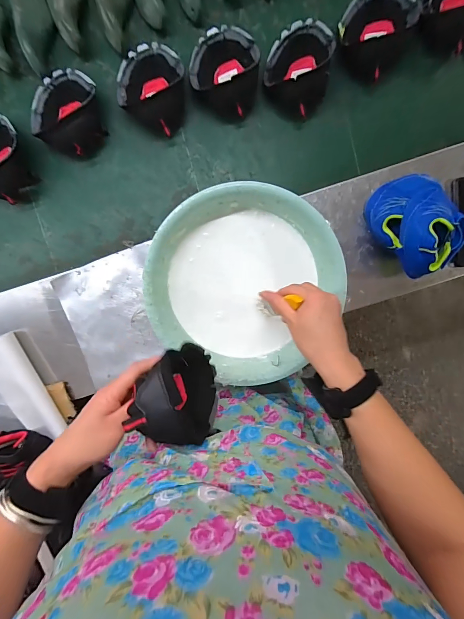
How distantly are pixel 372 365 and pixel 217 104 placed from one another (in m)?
1.214

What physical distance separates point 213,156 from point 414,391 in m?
1.343

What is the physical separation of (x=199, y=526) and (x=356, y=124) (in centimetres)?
67.5

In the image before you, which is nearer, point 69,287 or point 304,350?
point 304,350

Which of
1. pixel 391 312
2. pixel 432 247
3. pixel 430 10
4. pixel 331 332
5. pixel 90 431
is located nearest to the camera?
pixel 90 431

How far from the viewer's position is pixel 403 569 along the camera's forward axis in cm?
19.6

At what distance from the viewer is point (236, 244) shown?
0.546 m

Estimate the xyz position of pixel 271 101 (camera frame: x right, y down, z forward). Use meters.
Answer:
(0.073, -0.382, 0.586)

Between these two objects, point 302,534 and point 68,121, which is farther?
point 68,121

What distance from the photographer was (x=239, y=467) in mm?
277

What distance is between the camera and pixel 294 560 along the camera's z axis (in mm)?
164

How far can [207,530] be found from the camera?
0.611 ft

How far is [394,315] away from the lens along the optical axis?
134.4 cm

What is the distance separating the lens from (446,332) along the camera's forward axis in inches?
52.94

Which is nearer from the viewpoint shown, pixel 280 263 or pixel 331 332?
pixel 331 332

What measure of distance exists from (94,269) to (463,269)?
708 mm

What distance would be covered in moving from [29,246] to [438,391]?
1605 millimetres

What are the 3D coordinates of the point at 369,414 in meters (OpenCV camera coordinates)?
(0.151, 0.115, 0.350)

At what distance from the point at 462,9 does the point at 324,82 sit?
9.81 inches

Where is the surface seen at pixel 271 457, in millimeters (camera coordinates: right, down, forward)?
(35, 131, 282)

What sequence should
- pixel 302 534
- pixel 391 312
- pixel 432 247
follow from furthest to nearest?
pixel 391 312
pixel 432 247
pixel 302 534

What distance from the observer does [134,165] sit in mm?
594

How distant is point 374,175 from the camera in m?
0.599
